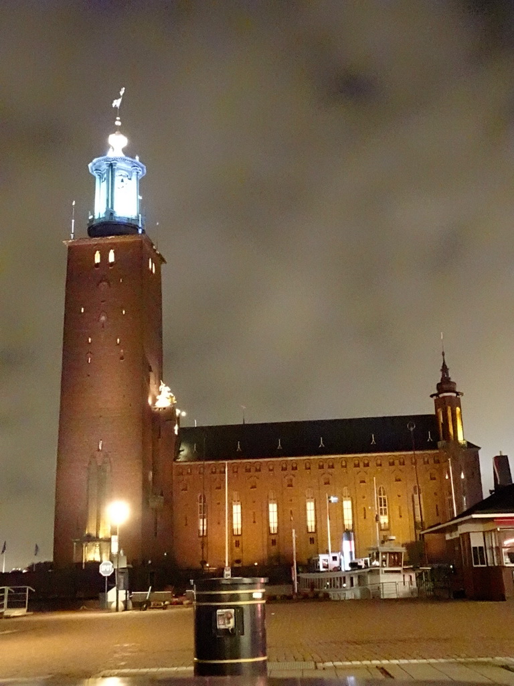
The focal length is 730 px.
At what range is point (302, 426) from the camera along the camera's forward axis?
71.7 meters

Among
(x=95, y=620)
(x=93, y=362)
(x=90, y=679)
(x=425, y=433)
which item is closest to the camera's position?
(x=90, y=679)

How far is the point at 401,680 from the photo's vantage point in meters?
7.14

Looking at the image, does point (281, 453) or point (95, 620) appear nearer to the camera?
point (95, 620)

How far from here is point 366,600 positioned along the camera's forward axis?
1231 inches

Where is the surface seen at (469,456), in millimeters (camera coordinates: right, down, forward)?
(18710, 9989, 63844)

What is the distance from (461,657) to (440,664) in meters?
0.93

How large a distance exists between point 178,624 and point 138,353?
39.1 m

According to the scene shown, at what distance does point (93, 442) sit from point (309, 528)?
20.7m

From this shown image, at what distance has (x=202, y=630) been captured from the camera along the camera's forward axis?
28.1 feet

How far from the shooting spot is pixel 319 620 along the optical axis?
65.4 ft

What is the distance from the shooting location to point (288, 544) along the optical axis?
63.4 m

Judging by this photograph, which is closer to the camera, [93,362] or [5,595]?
[5,595]

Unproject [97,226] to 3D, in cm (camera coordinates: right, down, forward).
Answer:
(-1387, -1009, 6300)

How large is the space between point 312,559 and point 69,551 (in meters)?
19.6

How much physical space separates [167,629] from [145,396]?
3999 centimetres

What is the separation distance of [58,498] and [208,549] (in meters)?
14.5

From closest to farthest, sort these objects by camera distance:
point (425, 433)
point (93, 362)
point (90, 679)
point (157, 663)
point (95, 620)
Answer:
point (90, 679), point (157, 663), point (95, 620), point (93, 362), point (425, 433)

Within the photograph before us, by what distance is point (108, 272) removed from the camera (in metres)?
60.2

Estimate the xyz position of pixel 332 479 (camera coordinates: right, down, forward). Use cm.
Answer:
(680, 1225, 6488)

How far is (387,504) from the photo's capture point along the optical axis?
63.7 meters

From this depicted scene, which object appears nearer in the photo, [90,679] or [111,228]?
[90,679]

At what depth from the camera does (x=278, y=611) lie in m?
24.8
